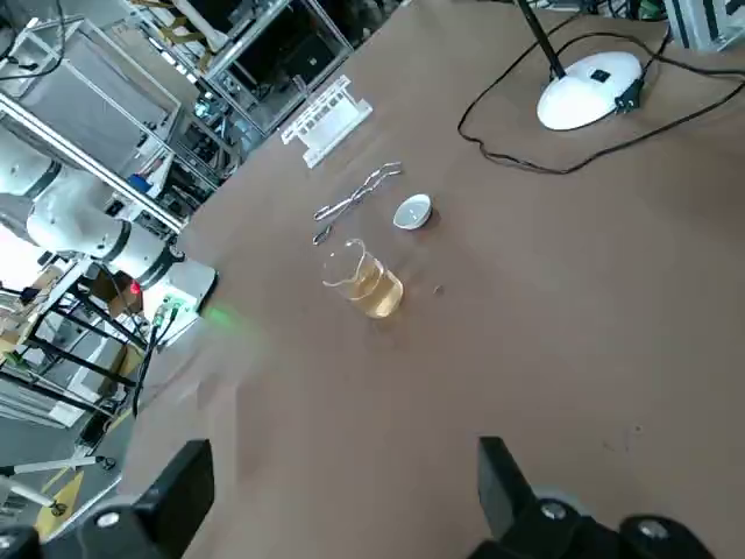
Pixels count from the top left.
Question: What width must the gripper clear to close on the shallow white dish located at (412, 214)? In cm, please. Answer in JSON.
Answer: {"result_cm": 6.5}

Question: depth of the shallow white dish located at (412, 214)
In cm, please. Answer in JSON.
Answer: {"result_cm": 71.7}

